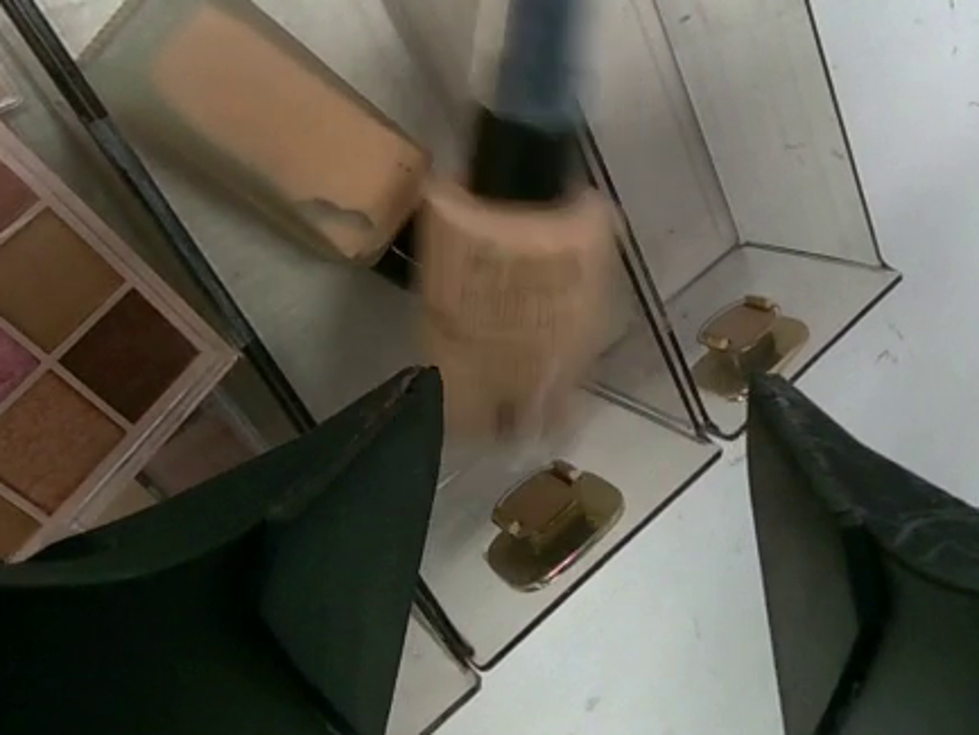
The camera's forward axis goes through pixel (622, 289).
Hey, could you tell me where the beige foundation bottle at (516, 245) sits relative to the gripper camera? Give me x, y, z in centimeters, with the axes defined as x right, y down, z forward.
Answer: -2.1, -0.9, 17.6
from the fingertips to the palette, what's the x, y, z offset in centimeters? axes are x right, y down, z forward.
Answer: -8.8, -0.5, -0.2
